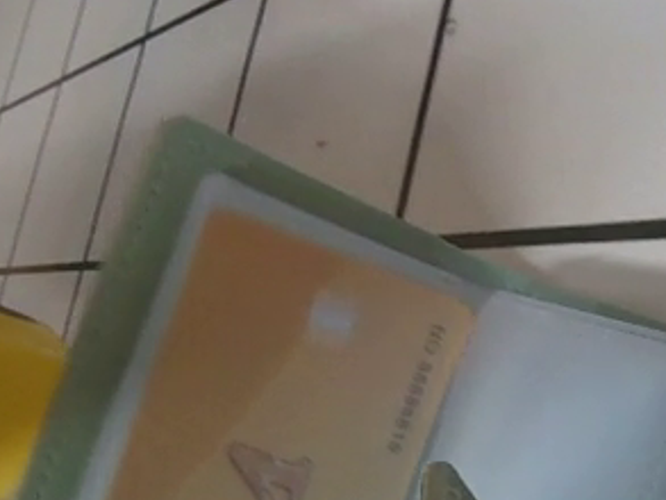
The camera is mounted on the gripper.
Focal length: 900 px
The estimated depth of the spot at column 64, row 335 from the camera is 37 centimetres.
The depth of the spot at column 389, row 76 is 24 centimetres.
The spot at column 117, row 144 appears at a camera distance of 39 centimetres.
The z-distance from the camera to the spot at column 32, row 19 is 57 centimetres.
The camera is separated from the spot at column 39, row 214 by 45 centimetres.
